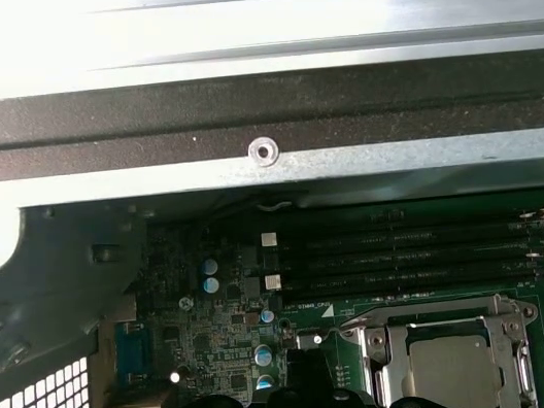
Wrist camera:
- depth to the spot at pixel (320,314): 209mm
- the spot at pixel (74,172) observed depth: 68mm
- more distant of the spot at pixel (225,161) / the spot at pixel (69,69): the spot at pixel (69,69)
